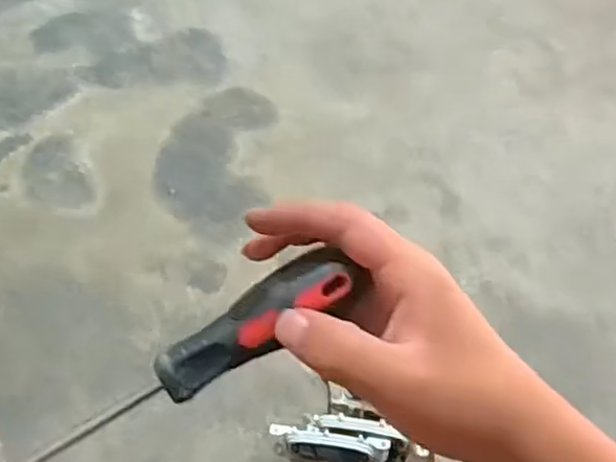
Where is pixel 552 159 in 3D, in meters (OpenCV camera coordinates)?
(0.468, -0.145, 1.261)

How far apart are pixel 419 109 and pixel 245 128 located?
1.373 feet

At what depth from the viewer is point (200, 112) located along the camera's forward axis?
51.15 inches

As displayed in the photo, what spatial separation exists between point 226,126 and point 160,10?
451mm

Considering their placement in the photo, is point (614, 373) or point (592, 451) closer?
point (592, 451)

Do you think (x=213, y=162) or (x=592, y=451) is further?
(x=213, y=162)

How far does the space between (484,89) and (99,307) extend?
3.410 ft

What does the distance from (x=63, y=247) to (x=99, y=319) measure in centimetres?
14.6

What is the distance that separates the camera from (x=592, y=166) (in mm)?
1271

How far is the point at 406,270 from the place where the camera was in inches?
10.90

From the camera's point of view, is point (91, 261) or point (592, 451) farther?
point (91, 261)

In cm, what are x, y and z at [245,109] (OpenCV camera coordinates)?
(-14.2, -26.8, 131.3)

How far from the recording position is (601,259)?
1135 millimetres

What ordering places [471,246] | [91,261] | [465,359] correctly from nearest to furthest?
1. [465,359]
2. [91,261]
3. [471,246]

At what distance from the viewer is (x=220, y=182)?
3.860 ft

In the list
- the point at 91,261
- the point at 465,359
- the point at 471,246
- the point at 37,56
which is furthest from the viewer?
the point at 37,56

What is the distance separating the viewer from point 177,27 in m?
1.452

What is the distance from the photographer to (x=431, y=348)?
0.264 metres

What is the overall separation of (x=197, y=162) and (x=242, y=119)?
16.0cm

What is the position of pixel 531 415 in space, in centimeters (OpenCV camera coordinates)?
(8.9, 7.4, 27.2)

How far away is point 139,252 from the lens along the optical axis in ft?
3.424

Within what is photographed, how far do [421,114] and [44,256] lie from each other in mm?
884

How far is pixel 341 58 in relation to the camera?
141.0cm
